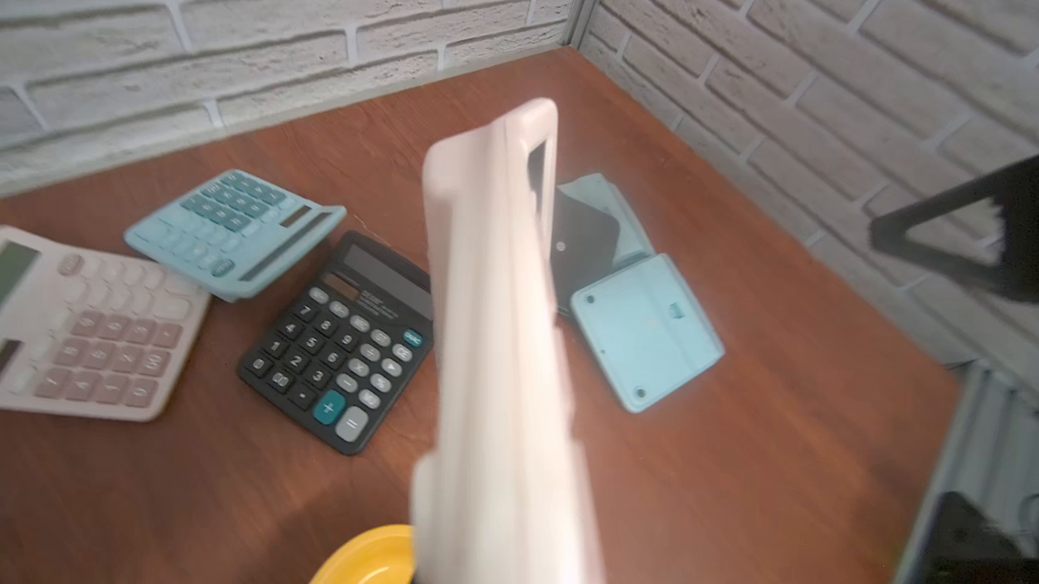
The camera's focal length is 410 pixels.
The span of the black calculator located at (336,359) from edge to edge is 0.116 m.
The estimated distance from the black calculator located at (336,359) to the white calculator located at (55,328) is 0.196 m.
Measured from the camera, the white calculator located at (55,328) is 0.296 m away.
